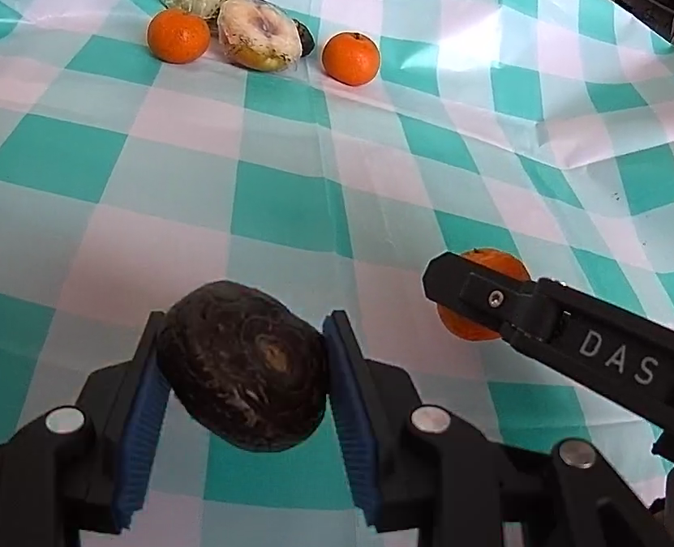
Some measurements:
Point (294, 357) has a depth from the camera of 111mm.
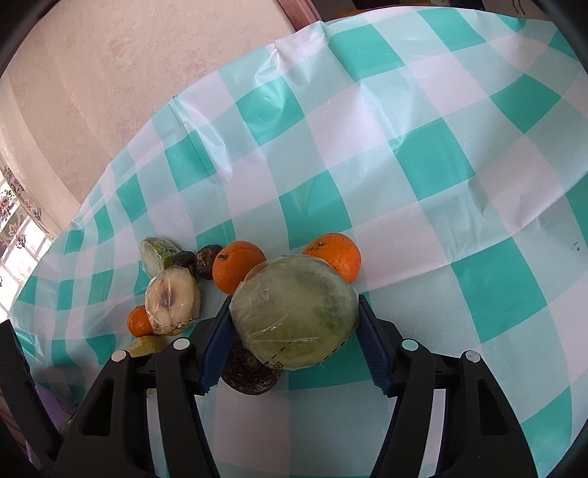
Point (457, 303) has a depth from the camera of 102mm.
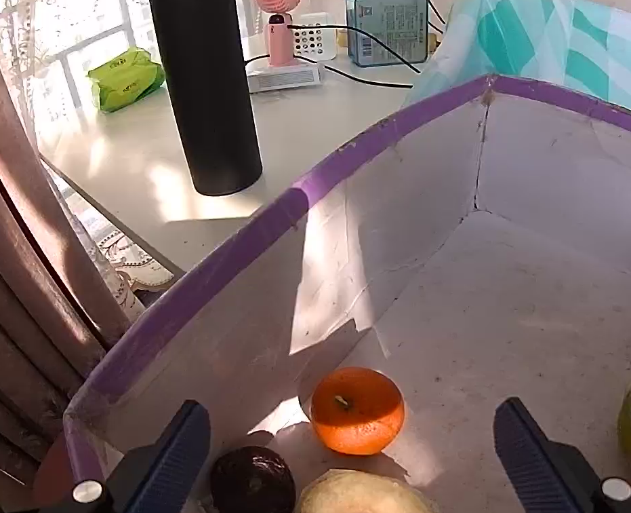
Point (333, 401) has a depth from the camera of 185mm.
